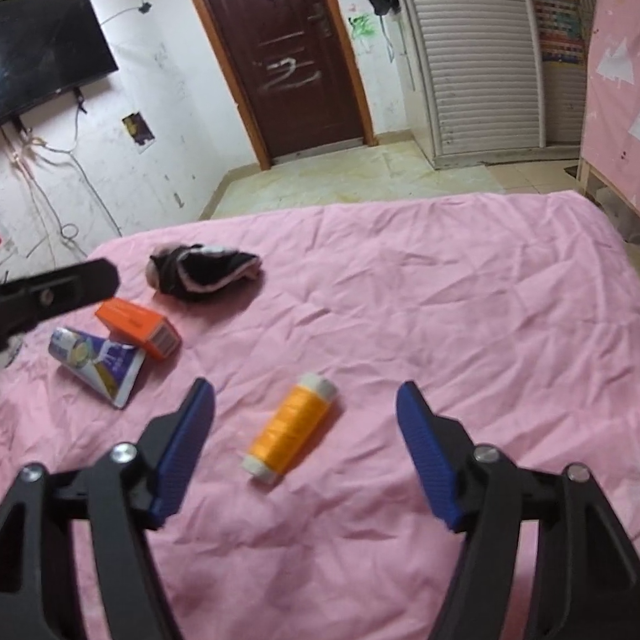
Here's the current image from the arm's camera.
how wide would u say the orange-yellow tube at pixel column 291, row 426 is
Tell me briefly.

Best guess: 1.9 centimetres.

